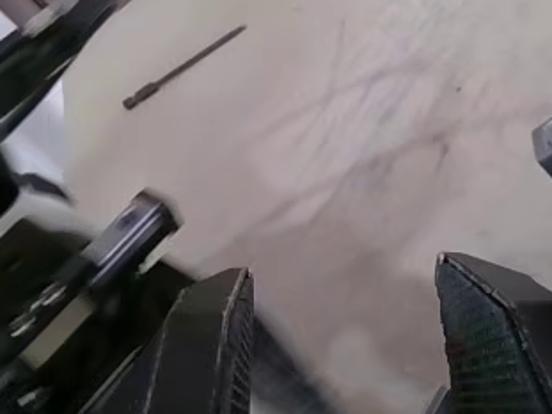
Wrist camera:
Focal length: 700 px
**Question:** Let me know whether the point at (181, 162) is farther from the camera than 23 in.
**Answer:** No

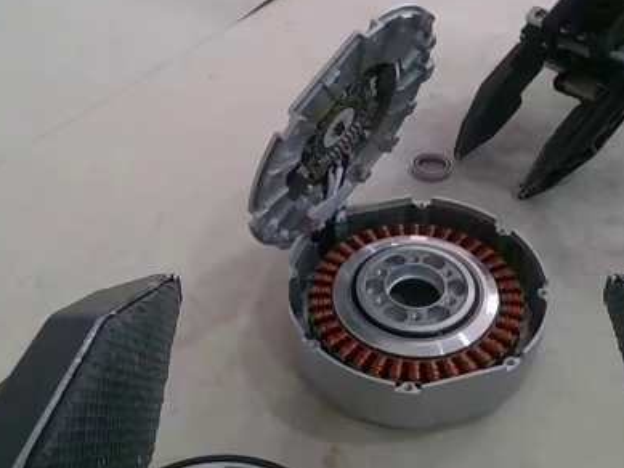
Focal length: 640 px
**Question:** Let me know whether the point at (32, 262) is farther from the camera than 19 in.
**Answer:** No

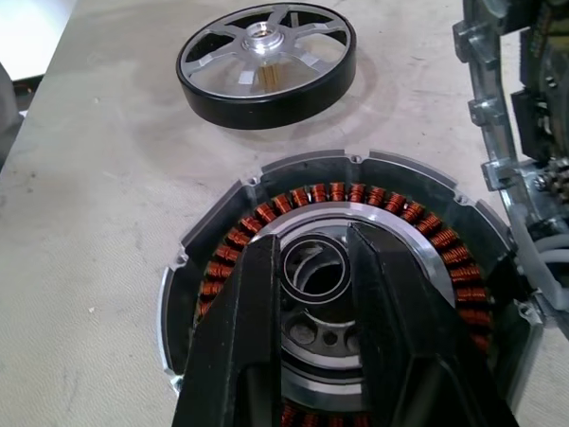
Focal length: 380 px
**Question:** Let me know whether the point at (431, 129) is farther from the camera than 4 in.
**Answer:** Yes

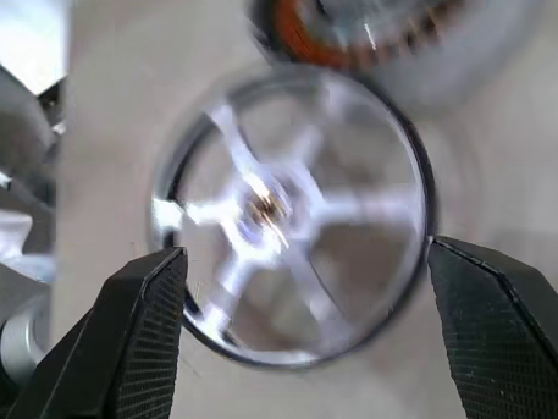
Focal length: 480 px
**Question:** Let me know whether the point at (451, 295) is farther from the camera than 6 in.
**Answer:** No

